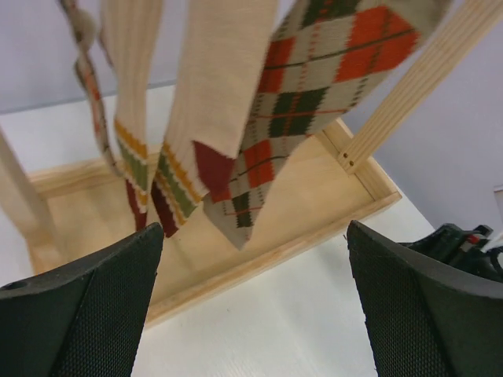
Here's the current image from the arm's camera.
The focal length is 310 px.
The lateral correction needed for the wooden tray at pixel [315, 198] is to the right.
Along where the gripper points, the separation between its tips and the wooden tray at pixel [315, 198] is 27.2 cm.
